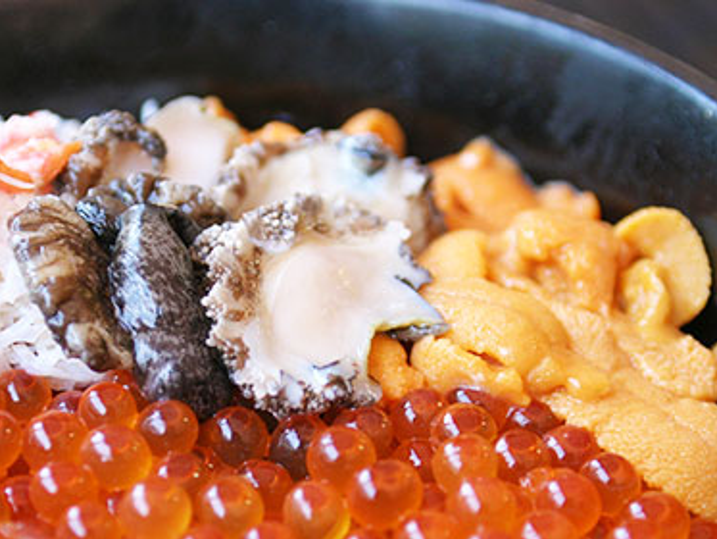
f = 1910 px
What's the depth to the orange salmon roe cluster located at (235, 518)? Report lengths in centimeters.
Looks like 19.6 cm.
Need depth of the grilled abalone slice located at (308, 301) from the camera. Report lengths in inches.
The camera is 8.9 in from the grilled abalone slice located at (308, 301).
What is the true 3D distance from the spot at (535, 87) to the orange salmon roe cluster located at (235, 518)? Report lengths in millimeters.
Around 89 mm, point to point.
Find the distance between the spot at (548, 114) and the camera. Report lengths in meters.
Estimated at 0.257 m.
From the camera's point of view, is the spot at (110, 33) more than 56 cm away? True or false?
False.
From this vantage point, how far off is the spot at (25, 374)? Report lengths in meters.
That's 0.216 m.
